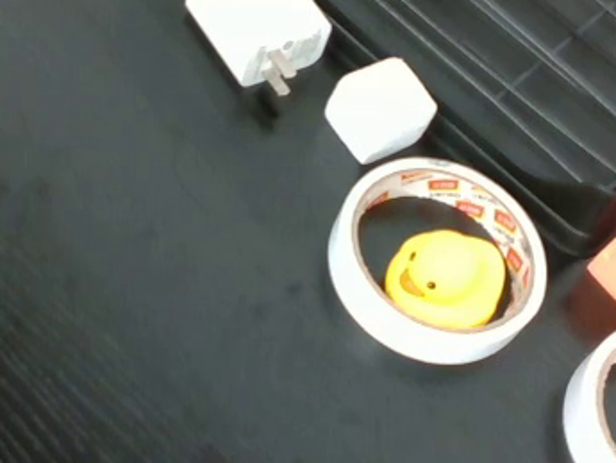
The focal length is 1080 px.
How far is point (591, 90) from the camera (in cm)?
53.7
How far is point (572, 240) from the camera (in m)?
0.493
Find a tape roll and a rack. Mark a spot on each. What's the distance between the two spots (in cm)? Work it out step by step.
Tape roll: pixel (445, 183), depth: about 48.5 cm
Rack: pixel (561, 33), depth: about 55.9 cm
Gap across the image: about 10.8 cm
Depth gap = 55.9 - 48.5 = 7.4 cm
Distance = sqrt(gap across the image^2 + depth gap^2) = sqrt(10.8^2 + 7.4^2) = 13.1 cm
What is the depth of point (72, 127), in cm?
46.0
